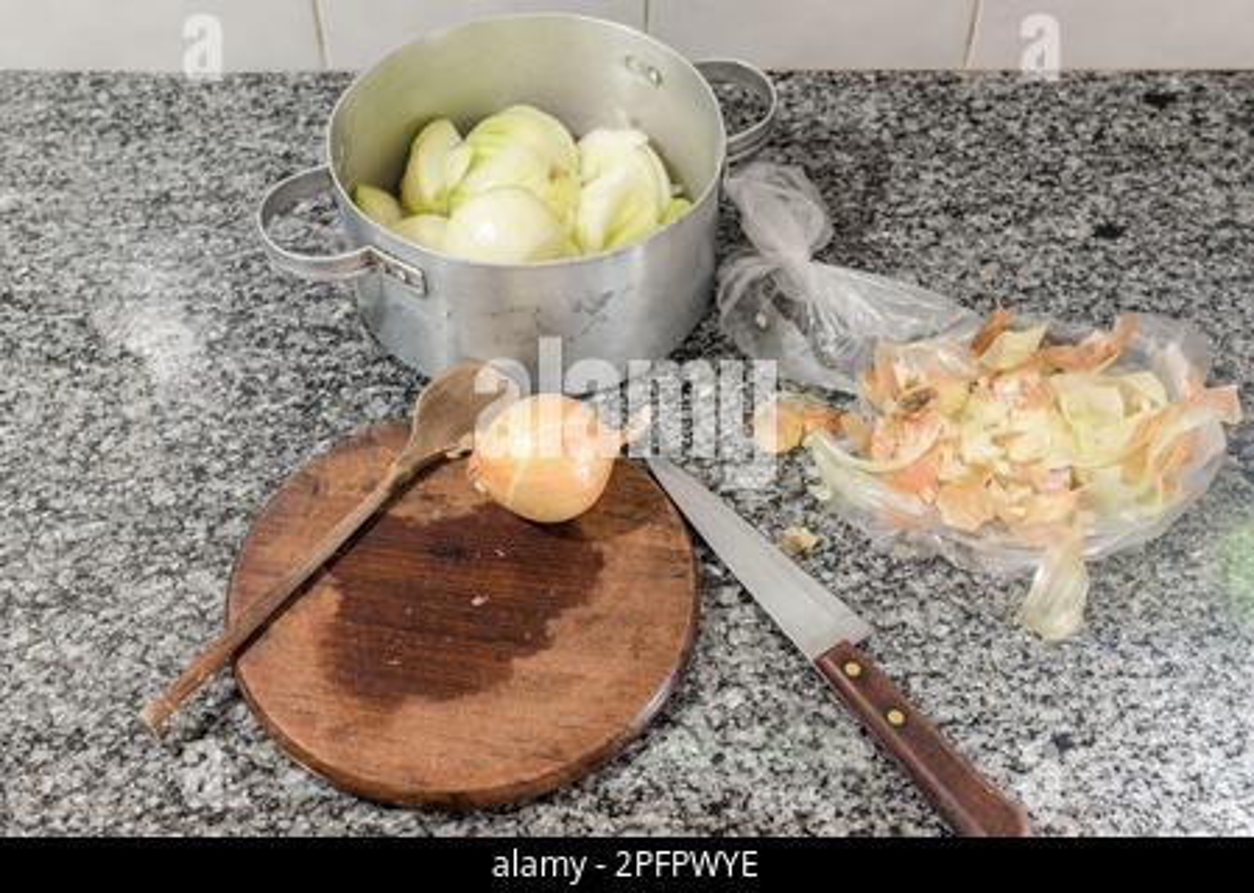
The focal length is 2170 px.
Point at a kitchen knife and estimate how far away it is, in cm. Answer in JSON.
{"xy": [844, 662], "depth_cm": 113.3}
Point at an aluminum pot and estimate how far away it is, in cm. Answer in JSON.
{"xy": [554, 288], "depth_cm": 118.8}
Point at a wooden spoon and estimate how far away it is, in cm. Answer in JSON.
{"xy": [420, 453], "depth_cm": 121.2}
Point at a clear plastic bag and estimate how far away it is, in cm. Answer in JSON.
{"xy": [897, 311], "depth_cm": 131.5}
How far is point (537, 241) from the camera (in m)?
1.227
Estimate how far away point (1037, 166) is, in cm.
145.1
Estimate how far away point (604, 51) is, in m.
1.329
